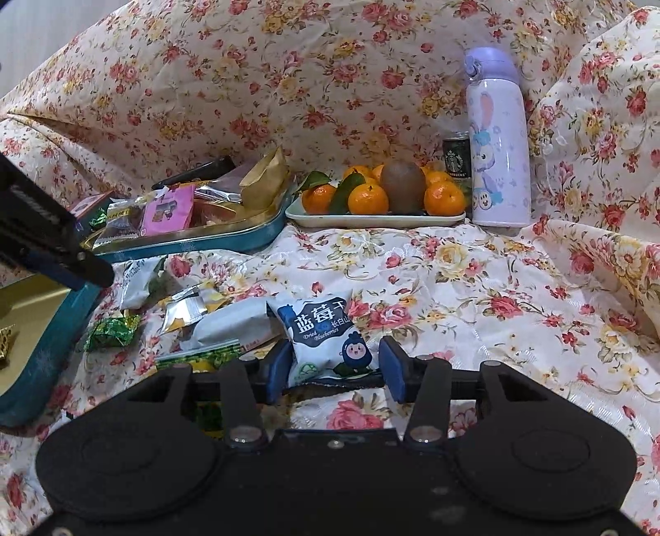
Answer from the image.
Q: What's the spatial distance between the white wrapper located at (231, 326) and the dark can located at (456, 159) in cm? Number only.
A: 29.6
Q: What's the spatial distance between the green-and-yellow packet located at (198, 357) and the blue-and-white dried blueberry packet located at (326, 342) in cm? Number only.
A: 6.7
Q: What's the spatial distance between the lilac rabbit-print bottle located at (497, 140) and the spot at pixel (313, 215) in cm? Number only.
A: 19.6
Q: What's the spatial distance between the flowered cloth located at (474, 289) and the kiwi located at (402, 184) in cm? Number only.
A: 14.5
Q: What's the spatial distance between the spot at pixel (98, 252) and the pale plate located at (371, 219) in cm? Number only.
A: 31.3
